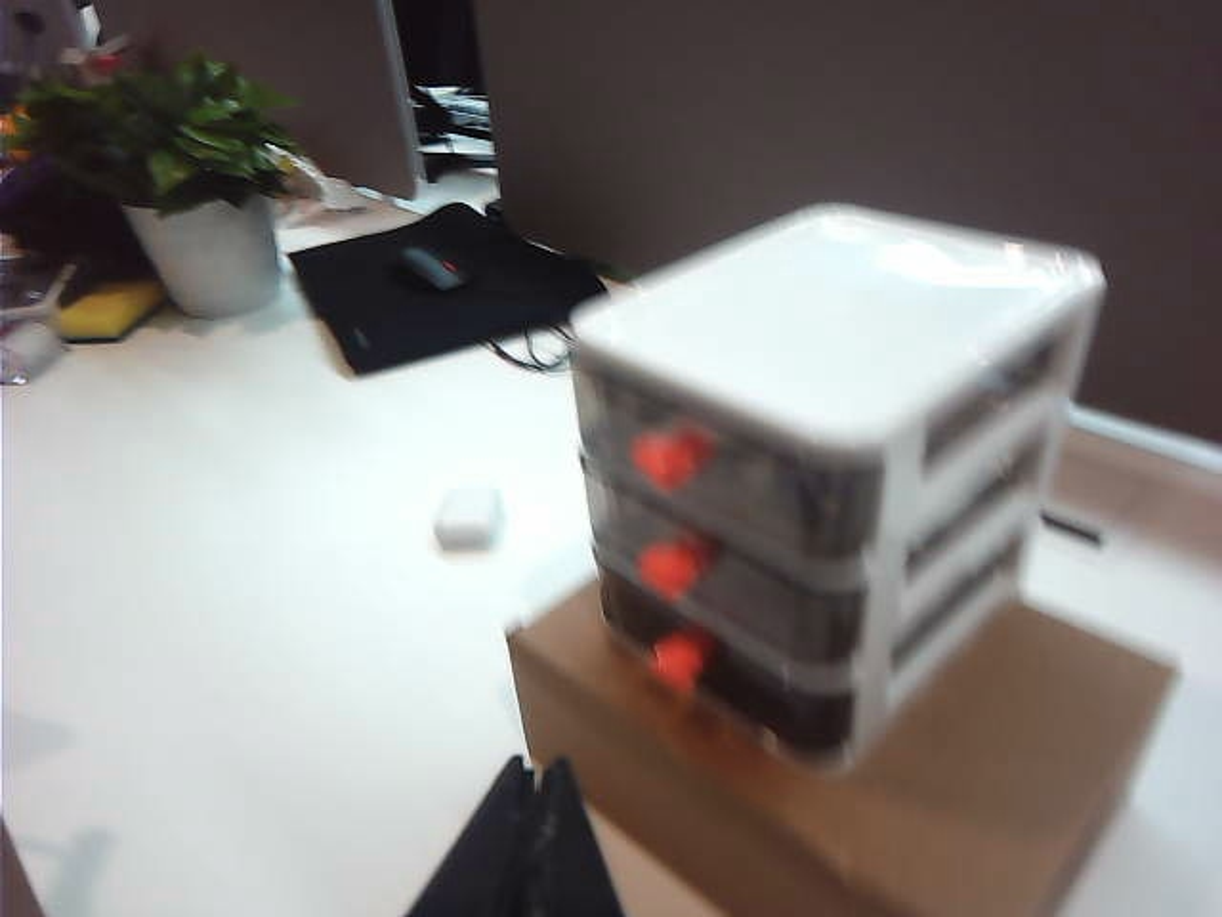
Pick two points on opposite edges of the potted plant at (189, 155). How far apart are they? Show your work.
Physical span ≈ 19.2 cm
Edge pixels: (128, 216), (258, 87)
Apparent span = √((258 - 128)² + (216 - 87)²) = 183 px
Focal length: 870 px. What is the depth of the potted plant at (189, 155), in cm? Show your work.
Depth = focal length · physical span / apparent span = 870 · 19.2 / 183 = 91.3 cm
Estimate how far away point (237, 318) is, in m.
0.987
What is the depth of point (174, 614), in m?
0.573
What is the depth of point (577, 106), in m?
0.910
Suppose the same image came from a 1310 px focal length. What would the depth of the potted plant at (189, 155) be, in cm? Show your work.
Depth = focal length · physical span / apparent span = 1310 · 19.2 / 183 = 137.4 cm
